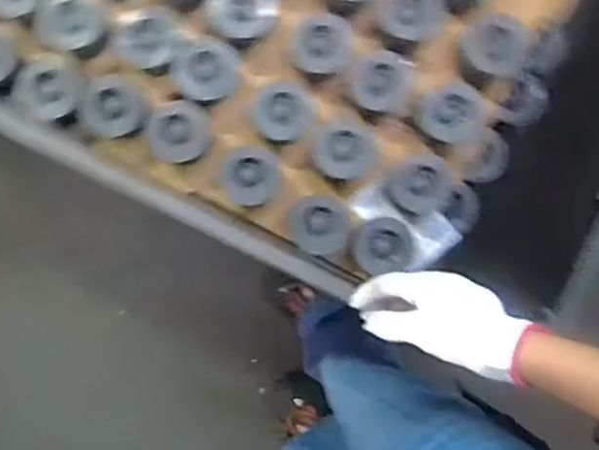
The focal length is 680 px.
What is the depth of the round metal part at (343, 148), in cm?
101.5
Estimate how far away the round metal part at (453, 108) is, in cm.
102.8
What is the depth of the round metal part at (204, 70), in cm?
100.8
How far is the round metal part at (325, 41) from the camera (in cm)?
101.7
